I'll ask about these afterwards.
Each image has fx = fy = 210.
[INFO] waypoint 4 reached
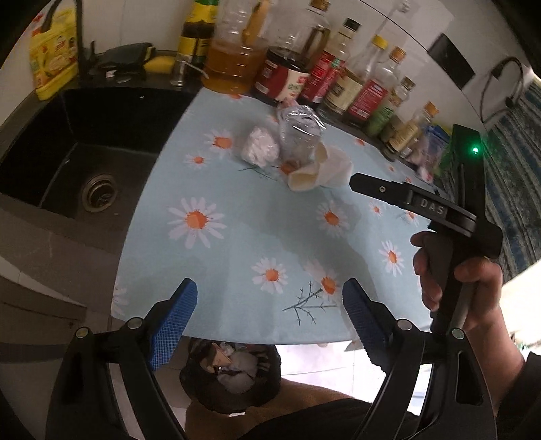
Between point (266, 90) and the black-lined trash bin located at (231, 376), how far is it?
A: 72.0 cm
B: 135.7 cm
A
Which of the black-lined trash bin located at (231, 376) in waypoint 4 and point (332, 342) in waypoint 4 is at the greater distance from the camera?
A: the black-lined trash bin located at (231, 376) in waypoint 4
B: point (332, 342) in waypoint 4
A
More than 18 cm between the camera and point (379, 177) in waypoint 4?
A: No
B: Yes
B
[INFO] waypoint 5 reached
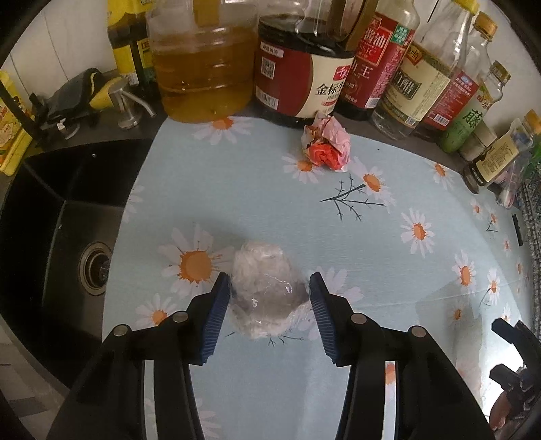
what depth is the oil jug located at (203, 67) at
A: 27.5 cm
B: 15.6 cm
B
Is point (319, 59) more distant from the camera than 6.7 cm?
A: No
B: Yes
B
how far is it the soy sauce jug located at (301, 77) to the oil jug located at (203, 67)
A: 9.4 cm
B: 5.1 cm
A
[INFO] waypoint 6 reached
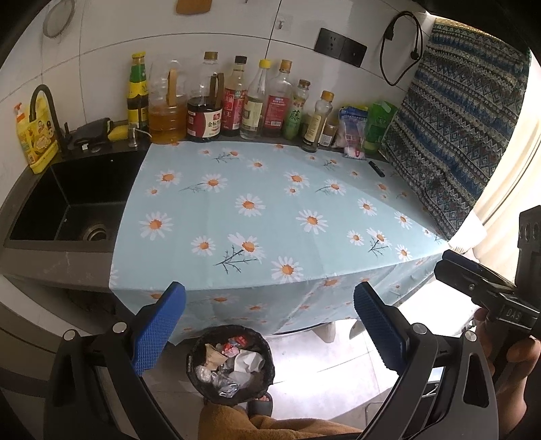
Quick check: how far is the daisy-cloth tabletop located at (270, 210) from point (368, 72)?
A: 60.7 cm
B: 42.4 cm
A
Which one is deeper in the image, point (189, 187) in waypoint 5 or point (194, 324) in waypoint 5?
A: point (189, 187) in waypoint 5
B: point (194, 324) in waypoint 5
A
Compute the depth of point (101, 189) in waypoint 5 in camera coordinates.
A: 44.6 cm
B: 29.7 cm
B
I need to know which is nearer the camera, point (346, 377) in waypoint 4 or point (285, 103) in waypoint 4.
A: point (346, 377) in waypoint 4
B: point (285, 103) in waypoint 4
B
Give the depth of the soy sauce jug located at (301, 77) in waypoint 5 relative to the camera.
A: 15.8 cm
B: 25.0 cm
A
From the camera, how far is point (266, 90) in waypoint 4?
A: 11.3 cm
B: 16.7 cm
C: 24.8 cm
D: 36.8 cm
D
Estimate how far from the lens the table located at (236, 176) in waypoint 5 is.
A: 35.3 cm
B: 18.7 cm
B
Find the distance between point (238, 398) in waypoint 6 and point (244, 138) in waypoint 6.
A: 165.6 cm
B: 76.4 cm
B
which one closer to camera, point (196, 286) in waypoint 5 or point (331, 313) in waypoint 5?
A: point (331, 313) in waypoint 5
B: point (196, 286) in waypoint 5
A
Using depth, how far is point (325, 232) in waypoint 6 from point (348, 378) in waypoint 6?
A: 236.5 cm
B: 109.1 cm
B
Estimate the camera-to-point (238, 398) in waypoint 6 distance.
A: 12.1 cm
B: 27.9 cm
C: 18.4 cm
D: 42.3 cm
D
